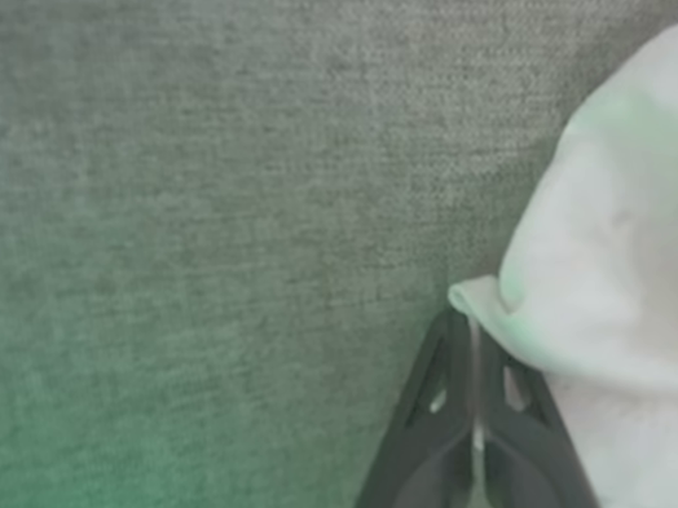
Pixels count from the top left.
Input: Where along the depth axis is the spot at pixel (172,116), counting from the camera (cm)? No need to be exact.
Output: 9 cm, roughly.
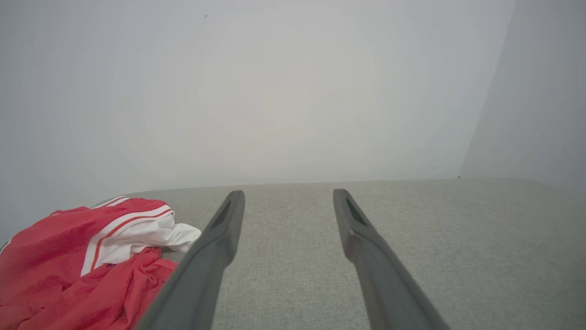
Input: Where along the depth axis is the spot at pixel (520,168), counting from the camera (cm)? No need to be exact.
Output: 49 cm, roughly.
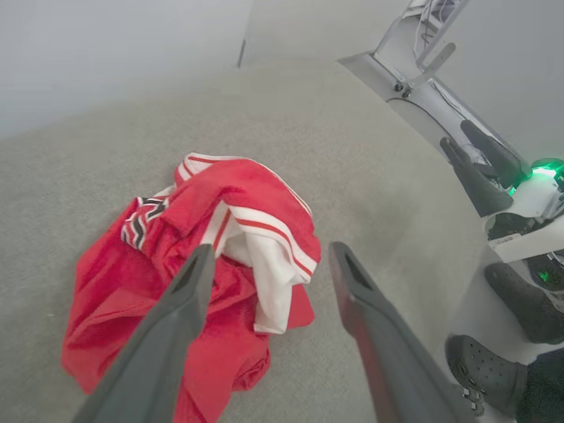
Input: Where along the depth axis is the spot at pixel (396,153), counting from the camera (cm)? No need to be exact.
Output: 49 cm, roughly.
